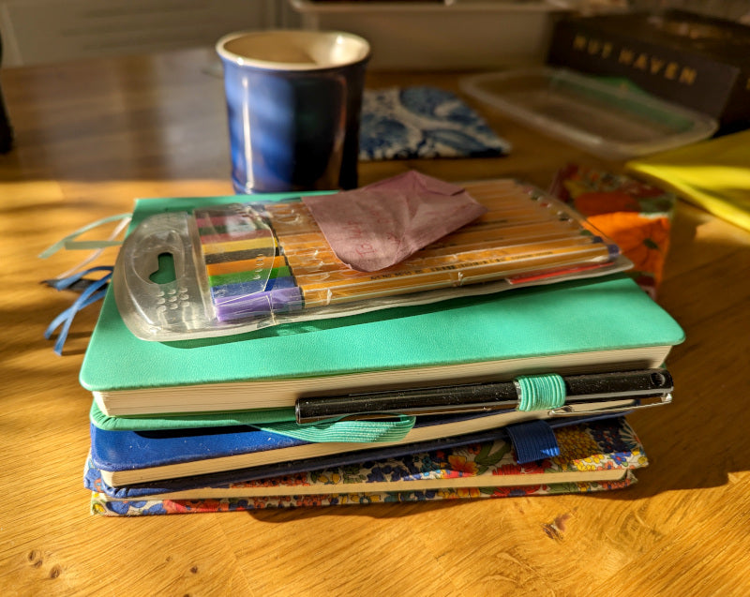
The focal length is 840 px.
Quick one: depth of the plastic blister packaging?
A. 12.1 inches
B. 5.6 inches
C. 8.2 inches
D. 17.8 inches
A

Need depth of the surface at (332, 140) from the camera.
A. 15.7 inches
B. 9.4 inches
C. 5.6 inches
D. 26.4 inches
A

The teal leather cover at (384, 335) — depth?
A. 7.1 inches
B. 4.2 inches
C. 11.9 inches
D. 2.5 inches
C

